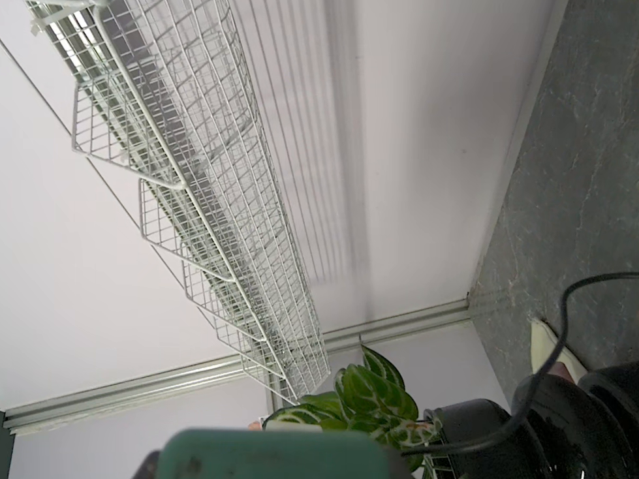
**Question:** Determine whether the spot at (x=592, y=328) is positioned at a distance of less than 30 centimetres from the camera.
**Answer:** No

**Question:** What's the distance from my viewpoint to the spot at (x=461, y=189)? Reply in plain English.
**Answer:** Around 59.6 centimetres.

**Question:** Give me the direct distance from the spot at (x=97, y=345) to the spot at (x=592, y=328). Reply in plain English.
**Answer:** Straight line: 68.4 centimetres.

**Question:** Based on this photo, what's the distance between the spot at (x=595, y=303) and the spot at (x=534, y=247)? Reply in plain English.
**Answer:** It comes to 10.0 centimetres.

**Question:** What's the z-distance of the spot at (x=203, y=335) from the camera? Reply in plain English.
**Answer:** The depth is 74.8 centimetres.

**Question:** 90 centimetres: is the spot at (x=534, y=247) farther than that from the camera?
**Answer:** No

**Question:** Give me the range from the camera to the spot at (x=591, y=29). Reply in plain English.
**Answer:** The depth is 35.5 centimetres.

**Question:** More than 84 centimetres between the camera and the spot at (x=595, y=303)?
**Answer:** No

